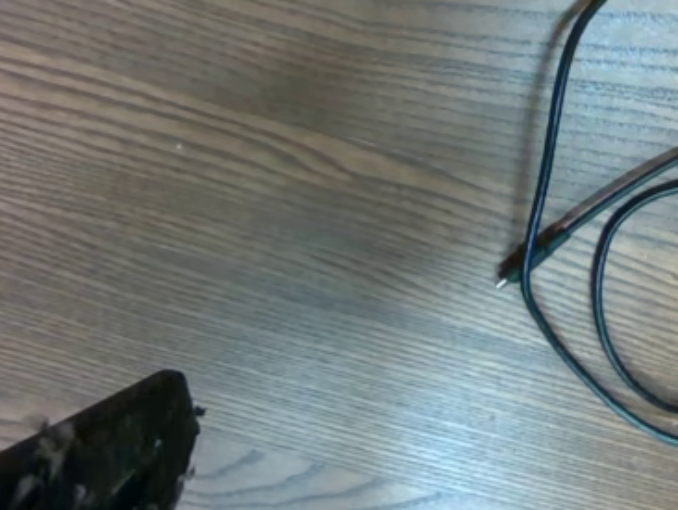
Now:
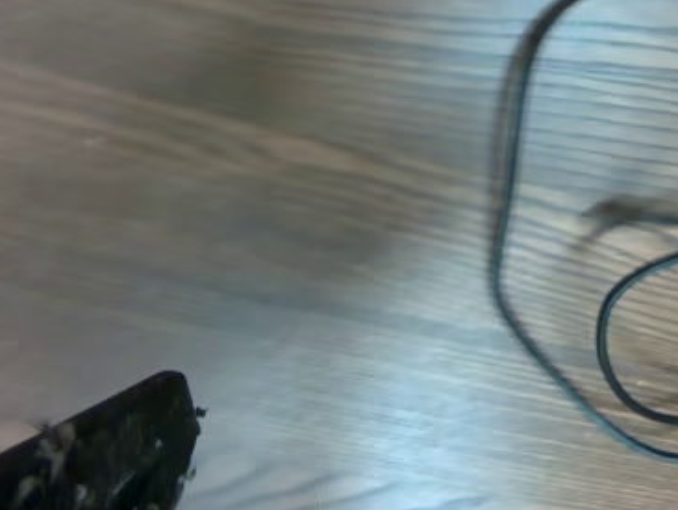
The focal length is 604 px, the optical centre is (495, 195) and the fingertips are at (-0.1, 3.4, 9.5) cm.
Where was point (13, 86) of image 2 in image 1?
[110, 93]
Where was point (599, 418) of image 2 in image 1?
[646, 442]
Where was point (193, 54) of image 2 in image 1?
[275, 68]
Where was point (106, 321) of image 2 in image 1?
[175, 319]
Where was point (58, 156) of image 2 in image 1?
[144, 160]
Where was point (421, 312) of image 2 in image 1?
[475, 325]
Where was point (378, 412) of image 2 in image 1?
[427, 422]
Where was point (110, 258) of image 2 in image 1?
[184, 259]
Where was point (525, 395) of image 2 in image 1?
[573, 415]
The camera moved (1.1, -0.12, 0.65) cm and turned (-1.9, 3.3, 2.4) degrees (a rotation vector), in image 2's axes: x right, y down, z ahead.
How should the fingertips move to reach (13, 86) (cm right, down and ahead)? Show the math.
Same point in image 1: (110, 93)
Lens distortion: small
Corrected for the turn = (110, 93) rotated by (1.9, -3.3, -2.4) degrees = (52, 85)
Shift in x = 52 - 13 = 39 px
Pixels from centre = 52 - 495 = -443 px
Depth = (focal length * move right - pixels from centre * move ahead) / shift = (604 * 1.1 - (-443) * 0.65) / 39 = (664.4 - (-287.95)) / 39 = 952.35 / 39 = 24.4 cm
Right of the camera: about -19.7 cm
Down from the camera: about -4.5 cm
From the fingertips = (right, down, depth) - fingertips = (-19.7, -4.5, 24.4) - (-0.1, 3.4, 9.5) = (-19.6, -7.9, 14.9) cm
Would closing now pinch that exact spot? no
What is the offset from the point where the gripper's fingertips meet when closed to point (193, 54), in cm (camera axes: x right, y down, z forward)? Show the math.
Same point in image 1: (275, 68)
Lens distortion: small
Corrected for the turn = (275, 68) rotated by (1.9, -3.3, -2.4) degrees = (227, 54)
Shift in x = 227 - 193 = 34 px
Pixels from centre = 227 - 495 = -268 px
Depth = (focal length * move right - pixels from centre * move ahead) / shift = (604 * 1.1 - (-268) * 0.65) / 34 = (664.4 - (-174.2)) / 34 = 838.6 / 34 = 24.7 cm
Right of the camera = (x - centre x) * depth / focal length = (193 - 495) * 24.7 / 604 = -12.3 cm
Down from the camera = (y - centre y) * depth / focal length = (54 - 195) * 24.7 / 604 = -5.8 cm
From the fingertips = (right, down, depth) - fingertips = (-12.3, -5.8, 24.7) - (-0.1, 3.4, 9.5) = (-12.2, -9.2, 15.2) cm
Would closing now pinch that exact spot? no
